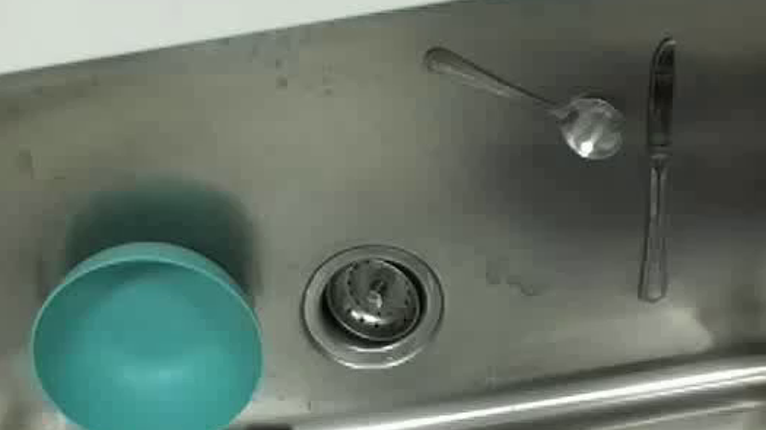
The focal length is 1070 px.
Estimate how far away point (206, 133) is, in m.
0.770
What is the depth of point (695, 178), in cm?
82.0
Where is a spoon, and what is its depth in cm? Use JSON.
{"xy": [585, 118], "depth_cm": 78.0}
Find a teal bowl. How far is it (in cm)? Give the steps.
Position in the image: (145, 330)
Endpoints: (31, 344), (261, 344)
Span in pixels = 261 - 31 = 230 px
Physical span ≈ 17.0 cm
Distance from the camera = focal length * physical span / span in pixels = 1070 * 17.0 / 230 = 79.1 cm
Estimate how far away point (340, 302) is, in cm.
86.6
